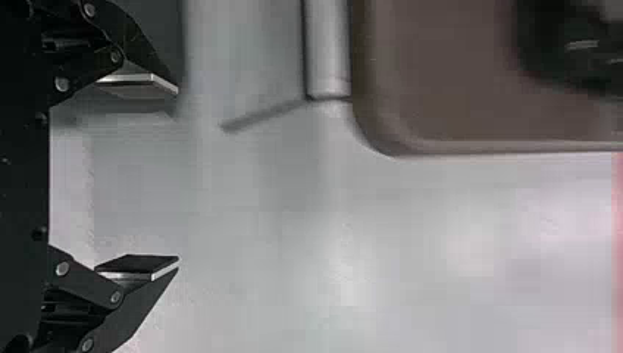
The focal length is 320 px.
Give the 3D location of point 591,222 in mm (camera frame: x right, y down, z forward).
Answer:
(1558, 271, 1793)

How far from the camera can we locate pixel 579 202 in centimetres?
173.2

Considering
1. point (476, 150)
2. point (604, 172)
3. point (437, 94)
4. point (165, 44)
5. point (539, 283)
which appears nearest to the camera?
point (437, 94)

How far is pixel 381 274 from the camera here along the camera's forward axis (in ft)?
3.691

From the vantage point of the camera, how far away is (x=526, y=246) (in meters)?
1.516

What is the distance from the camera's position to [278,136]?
3.095 ft

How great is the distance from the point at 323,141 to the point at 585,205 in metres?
1.675

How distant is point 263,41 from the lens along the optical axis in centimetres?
91.8

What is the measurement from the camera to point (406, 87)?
0.687 ft

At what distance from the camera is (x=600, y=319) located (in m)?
1.864

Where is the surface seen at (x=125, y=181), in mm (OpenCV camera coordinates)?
(-463, 16, 769)

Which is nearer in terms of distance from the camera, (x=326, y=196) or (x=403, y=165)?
(x=326, y=196)

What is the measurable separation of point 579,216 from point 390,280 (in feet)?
4.365

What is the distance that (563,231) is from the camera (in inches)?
65.47

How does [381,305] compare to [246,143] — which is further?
[381,305]

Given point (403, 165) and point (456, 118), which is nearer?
point (456, 118)

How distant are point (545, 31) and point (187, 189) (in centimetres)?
79.0

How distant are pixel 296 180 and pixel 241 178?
16.5cm

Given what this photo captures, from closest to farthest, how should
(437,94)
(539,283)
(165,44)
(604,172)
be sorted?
1. (437,94)
2. (165,44)
3. (539,283)
4. (604,172)

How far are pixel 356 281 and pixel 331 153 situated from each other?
441 millimetres

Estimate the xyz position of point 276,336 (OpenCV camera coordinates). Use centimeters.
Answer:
(-11.9, 48.3, 95.3)

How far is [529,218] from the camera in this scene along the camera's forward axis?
152.4 cm

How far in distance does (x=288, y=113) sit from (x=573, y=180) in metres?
1.657
